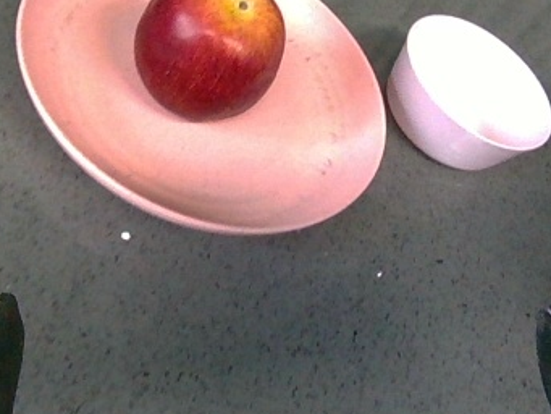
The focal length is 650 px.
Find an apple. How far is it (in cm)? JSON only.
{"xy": [209, 31], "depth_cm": 31.9}
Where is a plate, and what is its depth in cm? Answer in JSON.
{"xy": [273, 168], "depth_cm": 37.0}
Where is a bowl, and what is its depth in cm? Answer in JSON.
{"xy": [467, 101], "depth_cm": 48.0}
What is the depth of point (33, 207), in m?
0.301
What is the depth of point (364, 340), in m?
0.330
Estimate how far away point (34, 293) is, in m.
0.279
